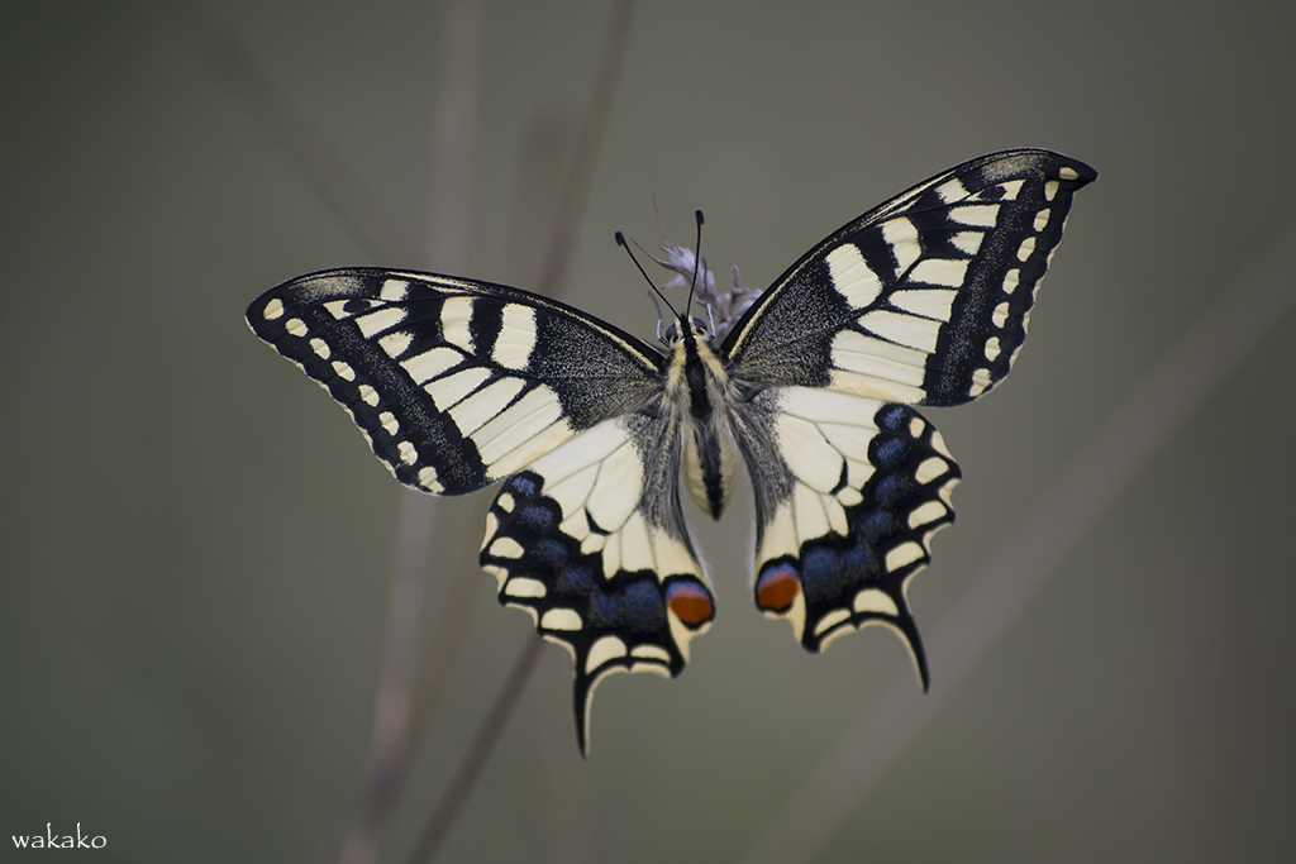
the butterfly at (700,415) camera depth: 8.7 centimetres
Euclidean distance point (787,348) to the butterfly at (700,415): 1.0 centimetres
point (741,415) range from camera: 8.9 centimetres
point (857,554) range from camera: 8.1 centimetres
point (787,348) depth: 8.7 centimetres
